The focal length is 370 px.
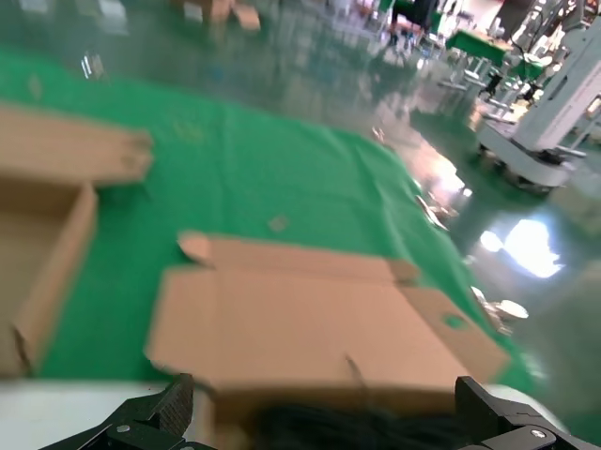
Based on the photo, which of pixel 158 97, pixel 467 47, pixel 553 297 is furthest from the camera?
pixel 467 47

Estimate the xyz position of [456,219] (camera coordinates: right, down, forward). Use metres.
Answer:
(1.042, -0.051, 2.478)

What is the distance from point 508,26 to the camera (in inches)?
196.39

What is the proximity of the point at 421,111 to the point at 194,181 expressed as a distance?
4109 millimetres

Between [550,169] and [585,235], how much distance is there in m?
0.629

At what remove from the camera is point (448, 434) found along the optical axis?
0.294 m

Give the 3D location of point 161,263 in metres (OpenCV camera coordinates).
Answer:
(-0.150, 0.039, 0.390)

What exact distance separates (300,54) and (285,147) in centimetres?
390.4

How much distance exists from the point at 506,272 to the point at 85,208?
2363 mm

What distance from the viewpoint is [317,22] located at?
5.475 m

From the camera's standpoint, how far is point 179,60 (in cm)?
291.3

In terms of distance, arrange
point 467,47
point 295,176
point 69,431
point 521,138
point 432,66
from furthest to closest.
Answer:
point 432,66, point 467,47, point 521,138, point 295,176, point 69,431

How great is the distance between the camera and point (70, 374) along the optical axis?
0.919 ft

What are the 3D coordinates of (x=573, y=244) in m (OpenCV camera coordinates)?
(2.048, 0.128, 2.753)

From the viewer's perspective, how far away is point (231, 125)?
0.676 metres

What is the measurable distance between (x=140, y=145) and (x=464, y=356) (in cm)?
49.6

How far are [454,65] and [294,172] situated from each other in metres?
5.964

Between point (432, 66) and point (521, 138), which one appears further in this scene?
point (432, 66)

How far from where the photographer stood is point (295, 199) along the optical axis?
0.561 m

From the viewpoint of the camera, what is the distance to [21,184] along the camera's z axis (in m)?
0.358

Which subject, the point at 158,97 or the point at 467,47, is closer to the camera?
the point at 158,97

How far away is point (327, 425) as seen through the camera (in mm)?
272
